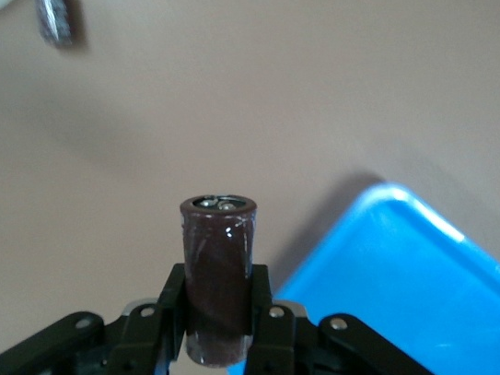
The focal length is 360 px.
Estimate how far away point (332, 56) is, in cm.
34.1
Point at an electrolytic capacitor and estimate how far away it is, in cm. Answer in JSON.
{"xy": [217, 279], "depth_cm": 13.2}
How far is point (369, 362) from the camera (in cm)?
9.2
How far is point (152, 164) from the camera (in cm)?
35.0
